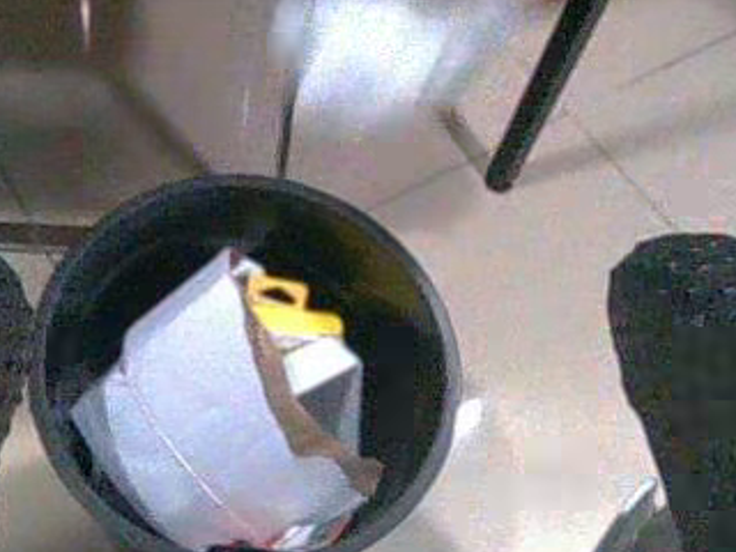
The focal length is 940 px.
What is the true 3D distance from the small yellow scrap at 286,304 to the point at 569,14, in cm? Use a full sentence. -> The real-world distance between the small yellow scrap at 286,304 and the point at 569,14 is approximately 33.6 centimetres.
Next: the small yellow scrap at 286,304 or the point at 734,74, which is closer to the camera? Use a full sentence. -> The small yellow scrap at 286,304 and the point at 734,74 differ in depth, and the closer of them is the small yellow scrap at 286,304.
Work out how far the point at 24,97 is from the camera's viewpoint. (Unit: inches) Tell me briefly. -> The depth of the point at 24,97 is 35.1 inches.
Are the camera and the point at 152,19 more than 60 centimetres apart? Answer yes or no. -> Yes
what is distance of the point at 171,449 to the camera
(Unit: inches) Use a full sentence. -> Relative to the camera, the point at 171,449 sits at a depth of 23.1 inches.
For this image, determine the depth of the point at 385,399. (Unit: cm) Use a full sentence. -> From the lens, the point at 385,399 is about 63.8 centimetres away.
